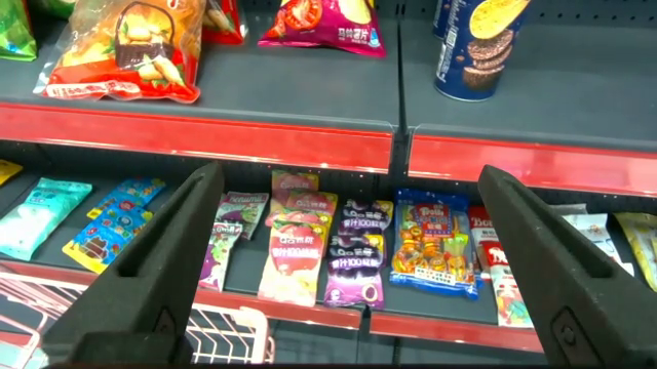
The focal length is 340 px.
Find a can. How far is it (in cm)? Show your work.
Location: (485, 21)
Opposite edges: (445, 39), (509, 53)
Span in pixels = √((509 − 445)² + (53 − 39)²) = 66 px
True span ≈ 6.3 cm
Distance = focal length × true span / span in pixels = 340 × 6.3 / 66 = 32.5 cm
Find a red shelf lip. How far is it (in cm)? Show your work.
Location: (206, 137)
Opposite edges: (194, 155), (197, 118)
Span in pixels = √((197 − 194)² + (155 − 118)²) = 37 px
True span ≈ 4.0 cm
Distance = focal length × true span / span in pixels = 340 × 4.0 / 37 = 36.8 cm
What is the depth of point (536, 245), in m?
0.095
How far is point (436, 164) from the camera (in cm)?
33.1
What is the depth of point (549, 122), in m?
0.335
